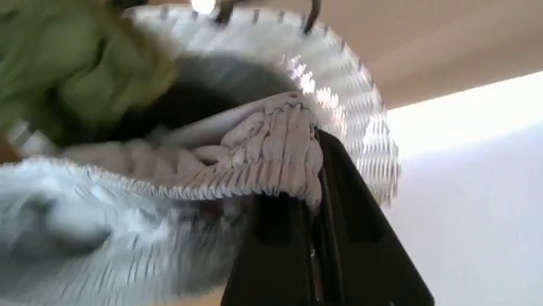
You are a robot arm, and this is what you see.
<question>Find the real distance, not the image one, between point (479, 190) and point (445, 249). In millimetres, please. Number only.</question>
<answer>144</answer>
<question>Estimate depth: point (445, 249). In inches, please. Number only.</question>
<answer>27.0</answer>
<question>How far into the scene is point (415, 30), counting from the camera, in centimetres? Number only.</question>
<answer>83.2</answer>
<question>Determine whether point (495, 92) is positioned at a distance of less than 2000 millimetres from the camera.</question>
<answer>yes</answer>
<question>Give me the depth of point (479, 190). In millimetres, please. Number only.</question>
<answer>690</answer>
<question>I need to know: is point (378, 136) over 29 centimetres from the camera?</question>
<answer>yes</answer>
